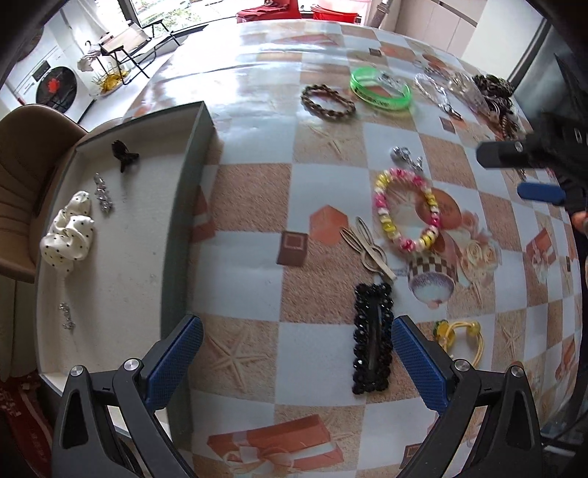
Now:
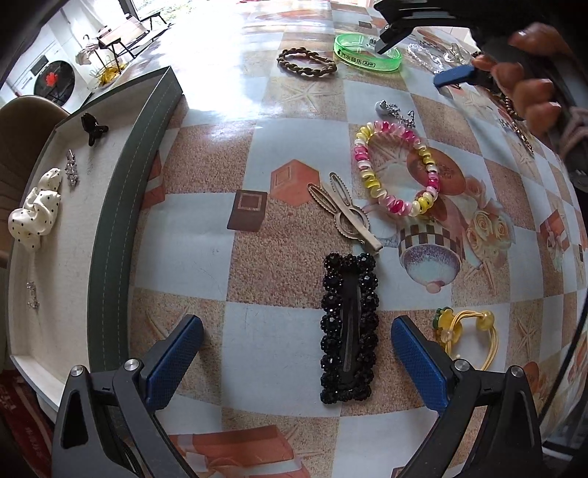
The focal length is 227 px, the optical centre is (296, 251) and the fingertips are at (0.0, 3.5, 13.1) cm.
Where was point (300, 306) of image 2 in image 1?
[337, 323]
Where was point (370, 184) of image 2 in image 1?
[387, 228]
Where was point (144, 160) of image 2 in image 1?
[191, 196]
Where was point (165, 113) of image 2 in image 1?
[202, 148]
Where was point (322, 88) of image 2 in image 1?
[344, 131]
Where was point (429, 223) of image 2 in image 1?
[430, 255]
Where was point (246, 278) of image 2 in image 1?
[295, 303]
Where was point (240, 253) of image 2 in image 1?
[289, 284]
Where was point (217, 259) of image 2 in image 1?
[270, 288]
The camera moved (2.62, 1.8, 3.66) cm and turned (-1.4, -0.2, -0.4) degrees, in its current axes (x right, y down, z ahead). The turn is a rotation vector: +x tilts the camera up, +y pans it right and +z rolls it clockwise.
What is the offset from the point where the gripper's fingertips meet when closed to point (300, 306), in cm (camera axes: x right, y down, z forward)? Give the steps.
In image 1: (337, 323)
Lens distortion: small
Corrected for the turn = (337, 323) rotated by (1.4, 0.2, 0.4) degrees = (337, 317)
Disparity in x = 337 - 300 = 37 px
Pixels from centre = 337 - 296 = 41 px
Depth = (focal length · move right - pixels from centre · move ahead) / disparity = (227 · 2.62 - 41 · 3.66) / 37 = (594.74 - 150.06) / 37 = 444.68 / 37 = 12.0 cm
Right of the camera = (x - centre x) · depth / focal length = (300 - 296) · 12.0 / 227 = 0.2 cm
Down from the camera = (y - centre y) · depth / focal length = (306 - 251) · 12.0 / 227 = 2.9 cm
Offset = (right, down, depth) - fingertips = (0.2, 2.9, 12.0) - (0.0, 3.5, 13.1) = (0.2, -0.6, -1.1) cm
If I closed now, would that point be between the fingertips? yes
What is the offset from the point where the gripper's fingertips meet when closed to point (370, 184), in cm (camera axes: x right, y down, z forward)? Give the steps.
In image 1: (387, 228)
Lens distortion: too large to triangulate
Depth ≈ 12.2 cm
Right of the camera ≈ 4.3 cm
Down from the camera ≈ -3.9 cm
Offset = (right, down, depth) - fingertips = (4.3, -3.9, 12.2) - (0.0, 3.5, 13.1) = (4.3, -7.4, -0.9) cm
If I closed now, would that point be between the fingertips? no
